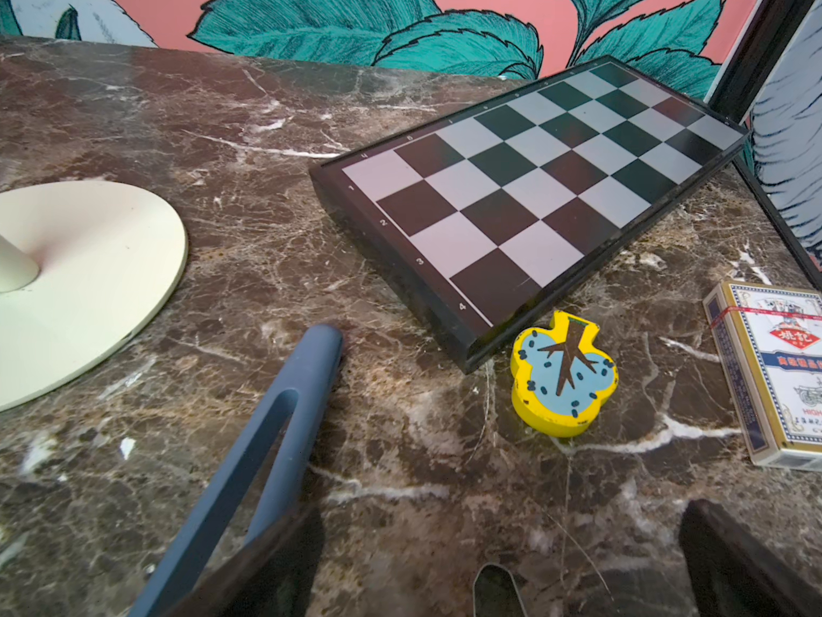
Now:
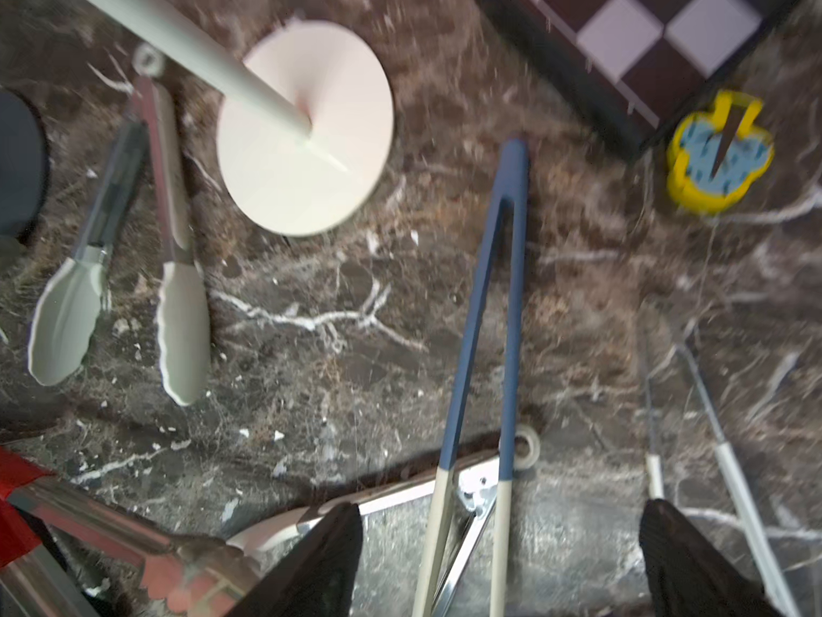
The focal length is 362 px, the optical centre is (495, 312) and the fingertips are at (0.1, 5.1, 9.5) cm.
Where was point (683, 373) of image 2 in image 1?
out of view
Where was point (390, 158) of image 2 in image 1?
[145, 330]
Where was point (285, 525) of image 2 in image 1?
out of view
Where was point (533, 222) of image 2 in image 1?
[332, 435]
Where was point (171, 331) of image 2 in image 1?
out of view
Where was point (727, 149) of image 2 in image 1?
[571, 365]
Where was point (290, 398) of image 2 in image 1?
out of view
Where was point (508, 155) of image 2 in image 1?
[310, 341]
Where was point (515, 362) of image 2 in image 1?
out of view
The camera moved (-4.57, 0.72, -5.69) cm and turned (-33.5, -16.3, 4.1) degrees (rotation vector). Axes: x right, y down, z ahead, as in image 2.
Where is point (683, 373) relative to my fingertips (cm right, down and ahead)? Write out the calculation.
Same point in image 1: out of view, so can't triangulate
Depth by eye ≈ 20.7 cm
Right of the camera ≈ 10.7 cm
Down from the camera ≈ 3.2 cm
From the fingertips = (right, down, depth) - fingertips = (10.7, 3.2, 20.7) - (0.1, 5.1, 9.5) = (10.6, -1.9, 11.2) cm
Would the fingertips close on that exact spot? no
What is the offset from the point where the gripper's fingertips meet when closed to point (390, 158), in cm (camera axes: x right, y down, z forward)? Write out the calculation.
Same point in image 1: (145, 330)
Lens distortion: small
Without the rotation = (145, 330) rotated by (33.5, 16.3, -4.1) degrees = (272, 139)
Parallax in x = 272 - 390 = -118 px
Pixels from centre = 272 - 495 = -223 px
Depth = (focal length × move right - pixels from centre × move ahead) / parallax = (362 × (-4.57) - (-223) × (-5.69)) / (-118) = (-1654.34 - 1268.87) / (-118) = -2923.21 / (-118) = 24.8 cm
Right of the camera ≈ -7.2 cm
Down from the camera ≈ -9.9 cm
From the fingertips = (right, down, depth) - fingertips = (-7.2, -9.9, 24.8) - (0.1, 5.1, 9.5) = (-7.3, -15.0, 15.3) cm
Would the fingertips close on that exact spot? no
